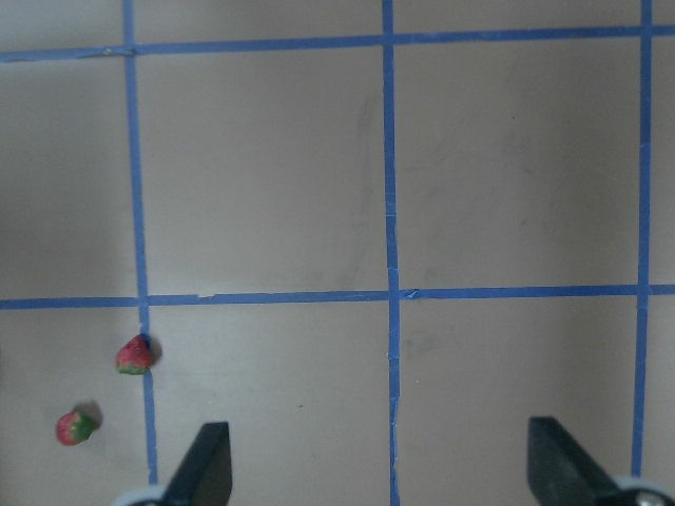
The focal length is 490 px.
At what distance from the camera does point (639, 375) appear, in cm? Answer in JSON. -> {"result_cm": 46.9}
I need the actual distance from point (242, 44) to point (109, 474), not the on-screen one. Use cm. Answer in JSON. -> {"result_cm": 44.0}
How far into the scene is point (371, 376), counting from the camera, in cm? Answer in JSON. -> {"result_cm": 47.5}
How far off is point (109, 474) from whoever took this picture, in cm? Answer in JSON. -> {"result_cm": 48.9}
